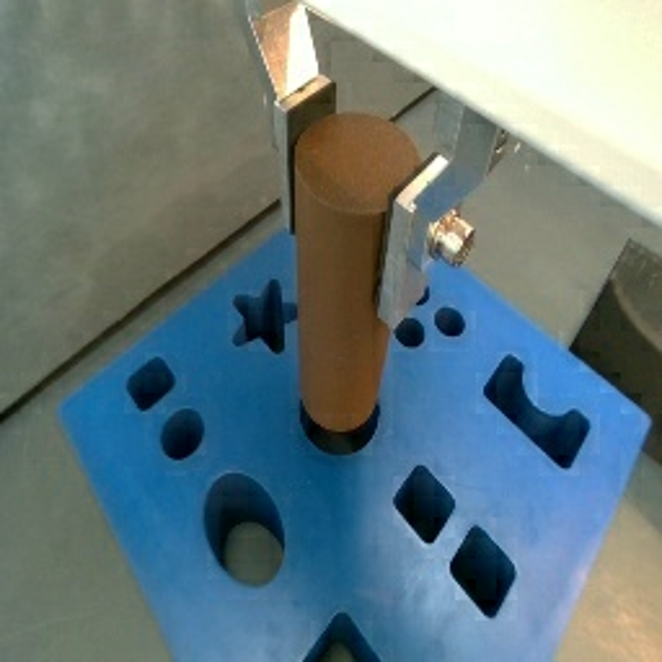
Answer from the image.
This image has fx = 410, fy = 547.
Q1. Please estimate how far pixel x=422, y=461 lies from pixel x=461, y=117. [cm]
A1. ~13.9 cm

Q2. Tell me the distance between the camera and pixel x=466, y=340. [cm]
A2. ~24.1 cm

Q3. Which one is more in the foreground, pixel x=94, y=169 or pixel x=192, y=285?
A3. pixel x=94, y=169

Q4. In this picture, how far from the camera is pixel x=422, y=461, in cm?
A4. ~20.4 cm

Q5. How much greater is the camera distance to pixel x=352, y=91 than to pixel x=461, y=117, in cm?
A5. ~30.9 cm

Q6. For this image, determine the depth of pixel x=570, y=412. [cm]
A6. ~21.9 cm

